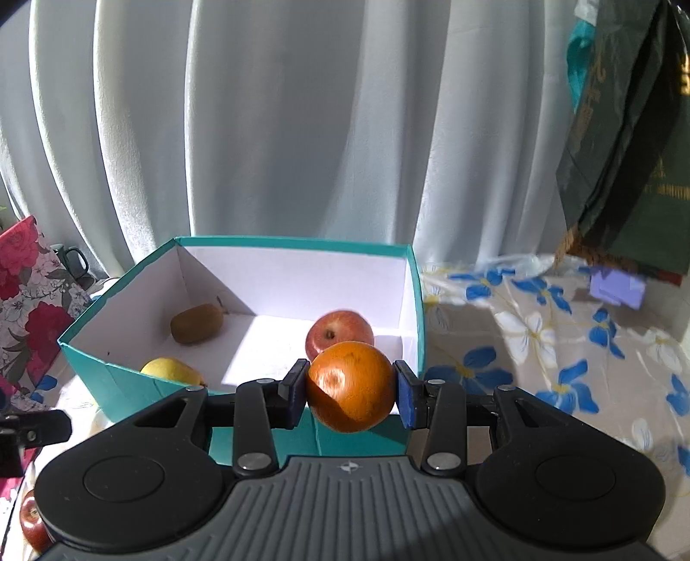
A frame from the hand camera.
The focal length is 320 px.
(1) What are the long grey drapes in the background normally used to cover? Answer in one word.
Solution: Windows
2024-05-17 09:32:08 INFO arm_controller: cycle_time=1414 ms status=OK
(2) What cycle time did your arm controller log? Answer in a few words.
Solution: 1414 ms
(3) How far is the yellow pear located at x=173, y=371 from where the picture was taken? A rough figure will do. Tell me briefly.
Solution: Around 24 centimetres.
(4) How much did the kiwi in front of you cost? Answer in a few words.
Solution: Can't tell from the photo
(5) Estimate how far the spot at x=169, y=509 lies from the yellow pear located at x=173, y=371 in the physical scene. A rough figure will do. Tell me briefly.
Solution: Roughly 24 centimetres.
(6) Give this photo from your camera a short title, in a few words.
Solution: Gripper holding an orange fruit
